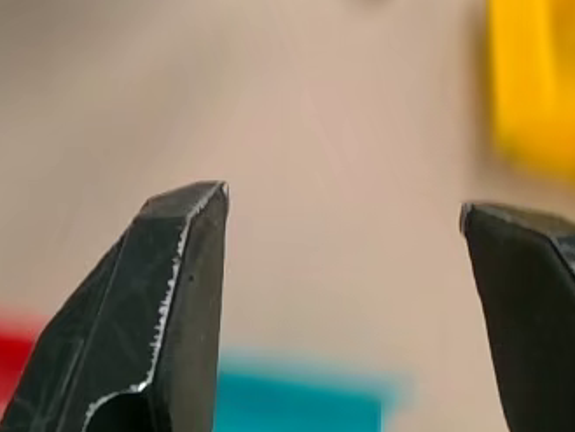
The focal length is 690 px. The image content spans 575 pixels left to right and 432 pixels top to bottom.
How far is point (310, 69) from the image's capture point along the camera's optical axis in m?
0.32

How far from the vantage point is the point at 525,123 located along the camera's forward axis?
0.952 ft

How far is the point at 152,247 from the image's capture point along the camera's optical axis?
7.3 centimetres

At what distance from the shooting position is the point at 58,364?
0.205 feet

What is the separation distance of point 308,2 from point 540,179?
0.463 ft

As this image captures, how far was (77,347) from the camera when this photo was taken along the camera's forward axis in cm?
6.3

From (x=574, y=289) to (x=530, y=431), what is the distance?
0.84 inches

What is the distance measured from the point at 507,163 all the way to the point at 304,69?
10.6 centimetres

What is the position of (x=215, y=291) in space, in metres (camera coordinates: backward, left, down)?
(-0.086, 0.009, 0.009)

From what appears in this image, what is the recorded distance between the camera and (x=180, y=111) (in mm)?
287

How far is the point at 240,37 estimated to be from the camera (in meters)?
0.31

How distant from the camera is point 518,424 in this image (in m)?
0.09

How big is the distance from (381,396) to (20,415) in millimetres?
186

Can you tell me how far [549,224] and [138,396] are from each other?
49 millimetres

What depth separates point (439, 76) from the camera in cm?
33.8

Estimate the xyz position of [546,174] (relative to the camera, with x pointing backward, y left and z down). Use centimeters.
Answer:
(-32.7, -12.3, -2.0)

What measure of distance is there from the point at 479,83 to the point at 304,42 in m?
0.09

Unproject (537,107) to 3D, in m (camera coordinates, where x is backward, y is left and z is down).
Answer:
(-0.288, -0.106, -0.046)
